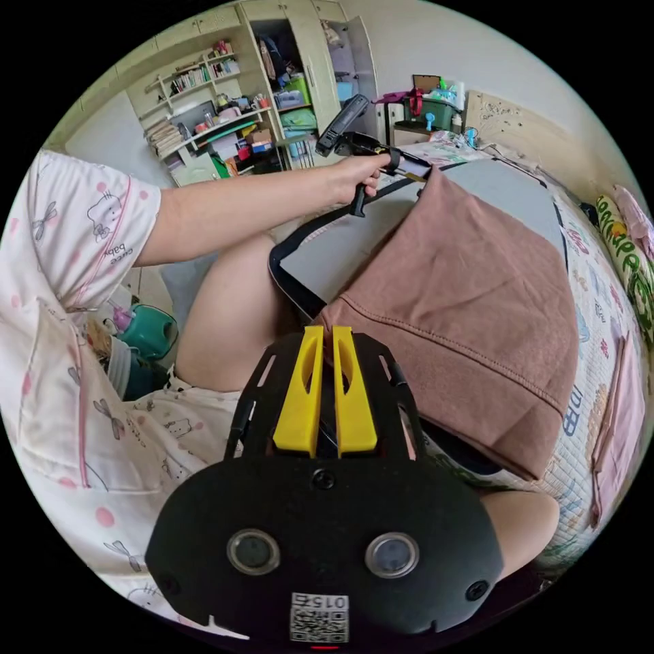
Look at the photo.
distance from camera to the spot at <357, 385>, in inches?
3in
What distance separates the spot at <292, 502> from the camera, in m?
0.04m
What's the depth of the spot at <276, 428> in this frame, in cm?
6cm
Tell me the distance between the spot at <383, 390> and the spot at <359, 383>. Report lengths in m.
0.01m
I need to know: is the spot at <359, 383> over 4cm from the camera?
yes
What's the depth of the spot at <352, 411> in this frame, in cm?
7cm
